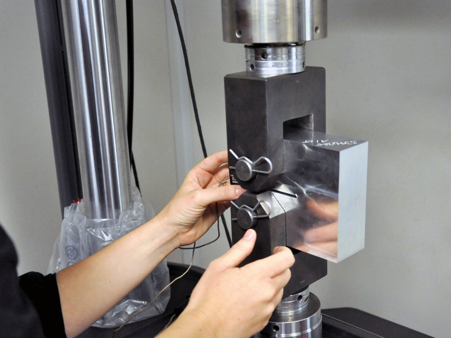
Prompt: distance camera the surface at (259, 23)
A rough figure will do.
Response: I'd estimate 3 feet.

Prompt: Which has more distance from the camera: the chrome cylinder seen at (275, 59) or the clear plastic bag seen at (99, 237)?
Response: The clear plastic bag, by depth.

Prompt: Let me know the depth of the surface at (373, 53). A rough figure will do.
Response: Looks like 5 feet.

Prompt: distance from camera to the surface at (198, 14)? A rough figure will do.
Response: It's roughly 6 feet from the lens.

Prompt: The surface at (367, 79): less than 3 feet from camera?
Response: No

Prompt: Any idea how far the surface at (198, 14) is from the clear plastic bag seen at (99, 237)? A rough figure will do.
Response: Roughly 2 feet.

